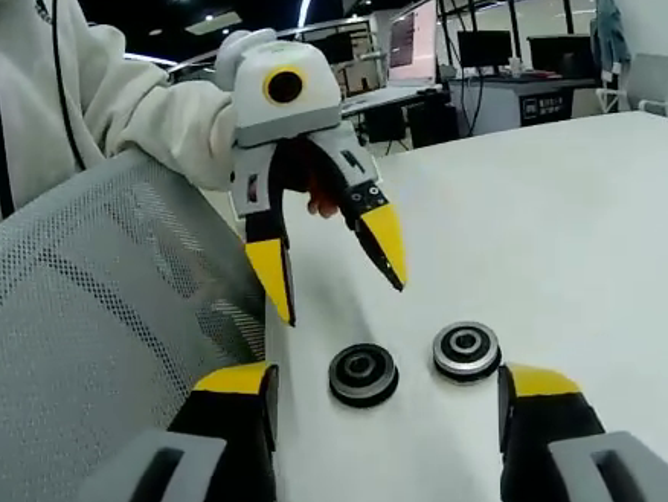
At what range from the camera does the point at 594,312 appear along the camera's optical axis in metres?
0.182

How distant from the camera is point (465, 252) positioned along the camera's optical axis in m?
0.296

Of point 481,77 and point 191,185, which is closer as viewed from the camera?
point 191,185

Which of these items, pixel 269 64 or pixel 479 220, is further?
pixel 479 220

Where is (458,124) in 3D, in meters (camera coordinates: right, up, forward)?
(0.992, 1.017, 2.325)

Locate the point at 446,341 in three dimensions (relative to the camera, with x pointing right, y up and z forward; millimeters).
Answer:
(69, -59, 192)

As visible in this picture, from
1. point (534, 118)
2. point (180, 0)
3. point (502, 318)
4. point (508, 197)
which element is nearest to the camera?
point (502, 318)

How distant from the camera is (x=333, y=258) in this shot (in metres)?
0.348

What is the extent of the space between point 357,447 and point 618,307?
0.699 ft

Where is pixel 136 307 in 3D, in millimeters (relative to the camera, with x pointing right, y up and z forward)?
(-139, -42, 194)

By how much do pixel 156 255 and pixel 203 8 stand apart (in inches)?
189.60

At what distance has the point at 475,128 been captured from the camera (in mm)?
2192

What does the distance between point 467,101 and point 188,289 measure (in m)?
2.473

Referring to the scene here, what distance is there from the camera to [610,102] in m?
1.441

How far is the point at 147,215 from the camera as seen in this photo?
0.250m

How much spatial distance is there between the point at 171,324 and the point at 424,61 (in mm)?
767

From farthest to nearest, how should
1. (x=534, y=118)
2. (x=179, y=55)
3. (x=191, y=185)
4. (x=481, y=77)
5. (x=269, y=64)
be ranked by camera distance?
1. (x=179, y=55)
2. (x=481, y=77)
3. (x=534, y=118)
4. (x=191, y=185)
5. (x=269, y=64)

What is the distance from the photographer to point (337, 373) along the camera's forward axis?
19.6 centimetres

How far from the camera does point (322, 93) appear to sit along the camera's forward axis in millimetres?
193

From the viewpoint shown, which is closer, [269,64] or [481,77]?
[269,64]

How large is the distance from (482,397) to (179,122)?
341 mm

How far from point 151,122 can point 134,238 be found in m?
0.126

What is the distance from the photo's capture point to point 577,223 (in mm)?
278
